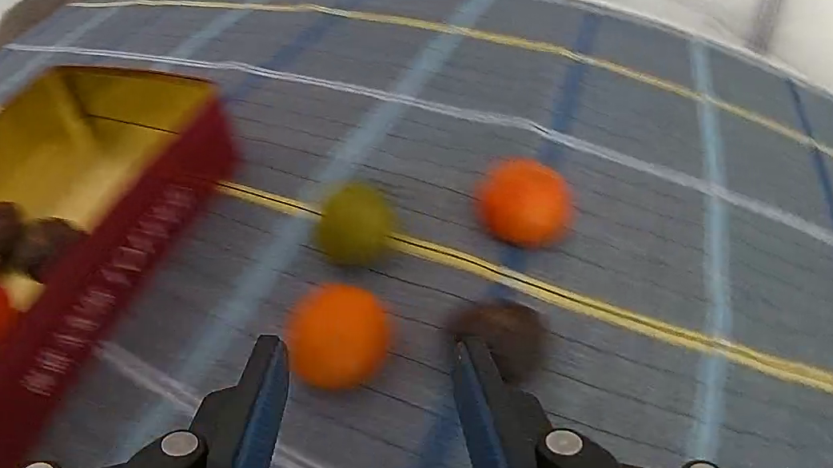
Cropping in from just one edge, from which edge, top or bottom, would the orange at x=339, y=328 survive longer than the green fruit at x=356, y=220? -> top
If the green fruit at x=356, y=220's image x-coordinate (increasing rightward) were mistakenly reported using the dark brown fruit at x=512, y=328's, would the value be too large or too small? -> too large
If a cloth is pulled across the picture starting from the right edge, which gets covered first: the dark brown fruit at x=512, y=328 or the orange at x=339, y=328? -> the dark brown fruit
